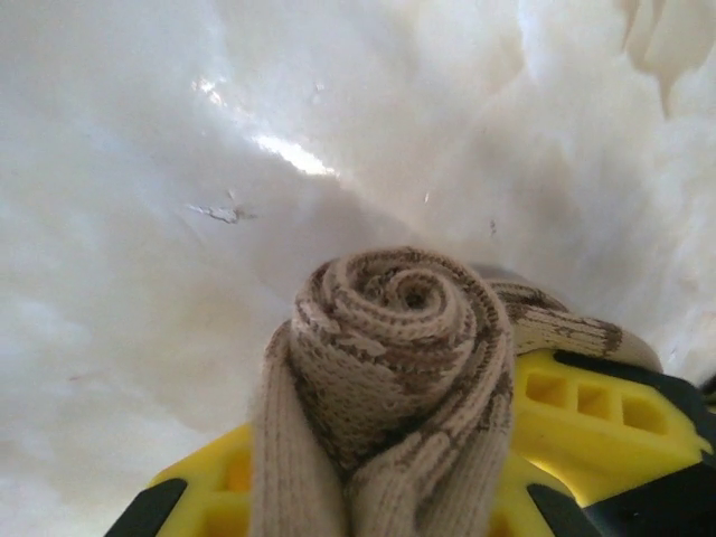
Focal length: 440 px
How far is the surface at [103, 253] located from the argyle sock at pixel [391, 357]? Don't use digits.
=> Two inches
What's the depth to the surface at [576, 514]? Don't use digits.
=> Two inches
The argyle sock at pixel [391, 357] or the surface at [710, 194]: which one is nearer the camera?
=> The argyle sock at pixel [391, 357]
